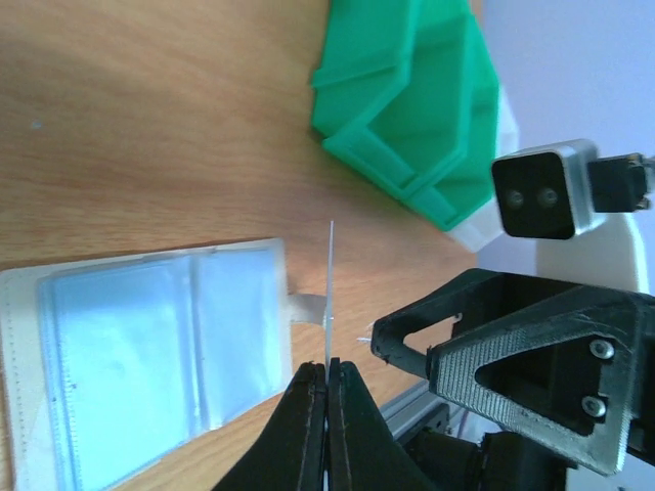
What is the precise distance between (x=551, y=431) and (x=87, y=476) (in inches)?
7.33

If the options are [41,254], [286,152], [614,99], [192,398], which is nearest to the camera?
[41,254]

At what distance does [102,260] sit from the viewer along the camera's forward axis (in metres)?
0.177

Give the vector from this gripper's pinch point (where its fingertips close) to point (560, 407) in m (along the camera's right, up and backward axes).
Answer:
(0.089, -0.029, -0.055)

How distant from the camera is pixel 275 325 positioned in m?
0.264

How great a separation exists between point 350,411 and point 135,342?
0.491ft

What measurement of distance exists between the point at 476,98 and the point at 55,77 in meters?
0.422

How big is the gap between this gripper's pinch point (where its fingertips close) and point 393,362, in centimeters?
8.4

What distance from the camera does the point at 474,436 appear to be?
63.2 centimetres

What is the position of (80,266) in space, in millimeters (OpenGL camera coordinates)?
(-104, -10, -169)

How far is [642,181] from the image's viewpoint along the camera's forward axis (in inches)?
6.37

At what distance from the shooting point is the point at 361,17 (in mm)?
287

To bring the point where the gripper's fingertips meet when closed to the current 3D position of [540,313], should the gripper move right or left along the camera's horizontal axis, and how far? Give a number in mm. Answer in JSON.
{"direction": "right", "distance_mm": 76}

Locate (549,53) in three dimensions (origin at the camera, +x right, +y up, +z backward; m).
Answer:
(0.375, 0.315, -0.662)

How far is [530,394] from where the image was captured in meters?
0.169

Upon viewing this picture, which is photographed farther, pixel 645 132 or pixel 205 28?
pixel 645 132

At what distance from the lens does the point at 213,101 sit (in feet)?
0.743

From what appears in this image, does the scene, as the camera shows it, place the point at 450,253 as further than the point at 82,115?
Yes

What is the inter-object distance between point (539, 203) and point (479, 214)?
31.6 cm

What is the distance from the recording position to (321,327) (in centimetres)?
31.5

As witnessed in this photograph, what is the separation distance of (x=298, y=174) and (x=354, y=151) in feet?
0.142

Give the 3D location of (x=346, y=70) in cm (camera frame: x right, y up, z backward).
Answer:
(1.5, 11.9, -27.6)

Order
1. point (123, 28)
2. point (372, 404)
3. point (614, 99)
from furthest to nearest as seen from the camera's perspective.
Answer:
point (614, 99) > point (123, 28) > point (372, 404)

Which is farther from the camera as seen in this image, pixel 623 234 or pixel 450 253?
pixel 450 253

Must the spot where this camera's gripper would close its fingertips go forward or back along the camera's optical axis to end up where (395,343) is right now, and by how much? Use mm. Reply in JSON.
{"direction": "forward", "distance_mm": 76}

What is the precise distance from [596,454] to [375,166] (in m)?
0.224

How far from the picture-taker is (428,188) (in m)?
0.361
